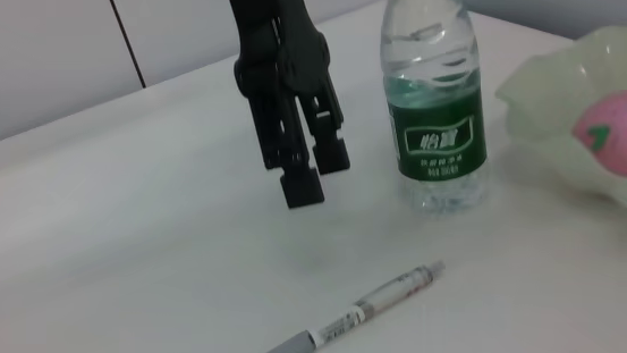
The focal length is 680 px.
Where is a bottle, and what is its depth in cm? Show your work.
Location: (434, 103)
Endpoints: (382, 81), (480, 72)
Size in the image = √((480 - 382)² + (81 - 72)²) = 98 px
Physical size ≈ 6.0 cm
Distance from the camera = focal length · physical size / size in the image = 680 · 6.0 / 98 = 41.6 cm
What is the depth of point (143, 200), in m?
0.60
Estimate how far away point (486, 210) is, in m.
0.46
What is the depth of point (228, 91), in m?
0.79
